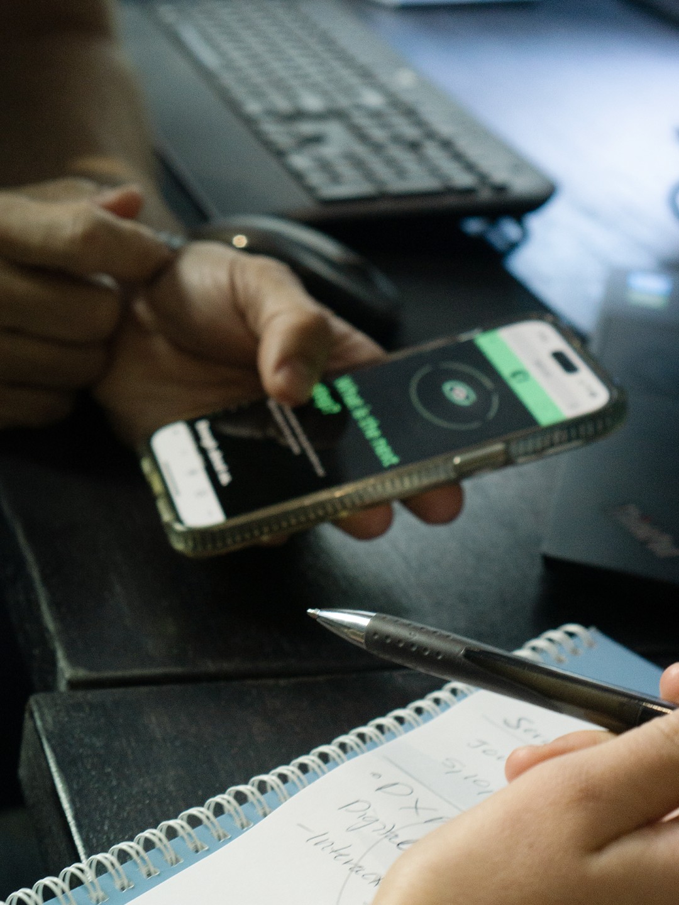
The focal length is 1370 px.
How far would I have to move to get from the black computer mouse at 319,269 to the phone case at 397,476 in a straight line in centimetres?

11.2

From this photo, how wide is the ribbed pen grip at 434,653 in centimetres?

1.0

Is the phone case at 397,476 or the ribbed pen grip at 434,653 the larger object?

phone case

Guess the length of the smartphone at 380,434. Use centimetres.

14.2

